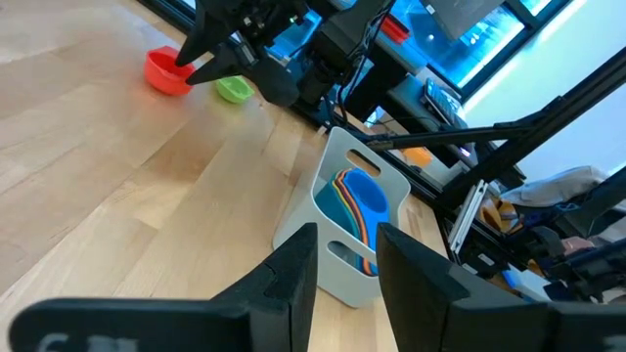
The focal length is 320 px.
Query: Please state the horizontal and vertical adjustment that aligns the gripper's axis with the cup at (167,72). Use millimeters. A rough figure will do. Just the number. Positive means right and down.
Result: -181, -47
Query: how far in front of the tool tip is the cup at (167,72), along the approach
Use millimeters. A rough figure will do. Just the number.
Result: 283
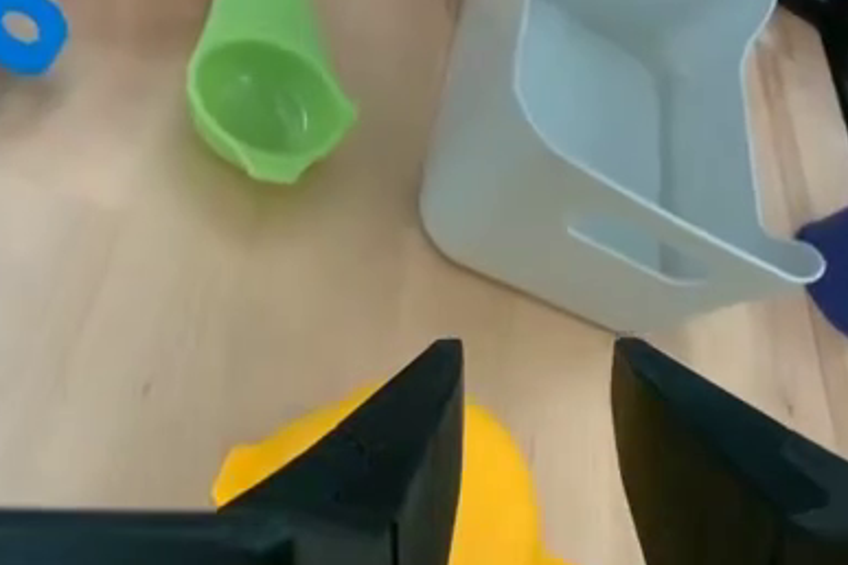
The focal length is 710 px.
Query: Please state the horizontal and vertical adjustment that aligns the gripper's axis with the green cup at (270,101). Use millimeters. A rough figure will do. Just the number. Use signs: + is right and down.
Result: -83, -15
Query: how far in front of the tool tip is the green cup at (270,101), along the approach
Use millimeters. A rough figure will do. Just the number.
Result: 162
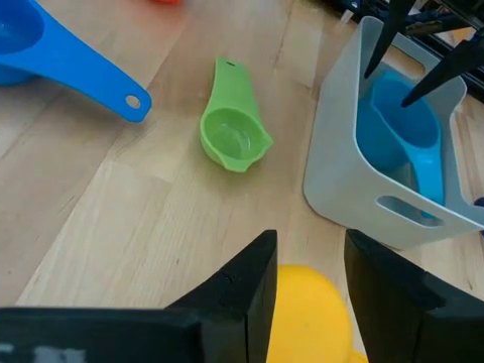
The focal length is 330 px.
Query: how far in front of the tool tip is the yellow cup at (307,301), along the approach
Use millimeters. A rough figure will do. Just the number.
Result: 56
